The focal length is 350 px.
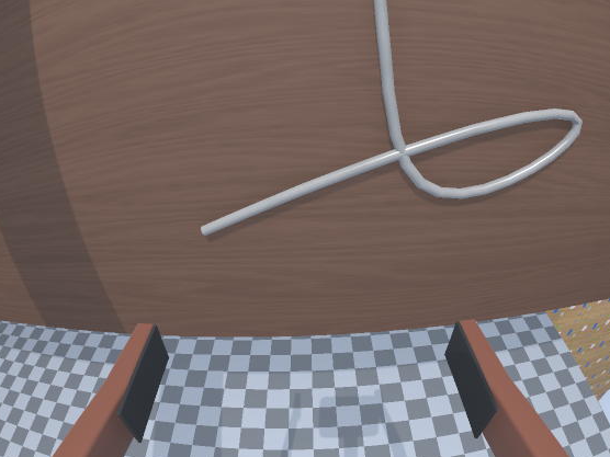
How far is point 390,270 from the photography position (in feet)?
0.722

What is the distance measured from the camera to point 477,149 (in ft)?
0.578

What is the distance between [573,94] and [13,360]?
105.0cm

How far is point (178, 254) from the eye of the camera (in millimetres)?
214

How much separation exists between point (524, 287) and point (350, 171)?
174 mm

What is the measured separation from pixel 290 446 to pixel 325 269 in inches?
16.14

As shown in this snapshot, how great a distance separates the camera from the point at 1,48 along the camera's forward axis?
0.136 metres

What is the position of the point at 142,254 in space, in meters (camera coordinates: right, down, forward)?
(-0.108, 0.017, 0.214)

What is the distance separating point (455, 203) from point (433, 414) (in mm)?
467

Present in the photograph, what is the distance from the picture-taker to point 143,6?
0.446 feet

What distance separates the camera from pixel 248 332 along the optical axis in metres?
0.251

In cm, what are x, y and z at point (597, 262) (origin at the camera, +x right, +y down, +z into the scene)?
(24.6, 2.7, 22.0)

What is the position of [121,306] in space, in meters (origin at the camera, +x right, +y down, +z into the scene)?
(-0.143, 0.060, 0.240)

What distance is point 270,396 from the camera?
0.561 m

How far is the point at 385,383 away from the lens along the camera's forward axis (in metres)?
0.569

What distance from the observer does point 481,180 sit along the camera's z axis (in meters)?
0.186

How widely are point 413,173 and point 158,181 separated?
0.465 ft
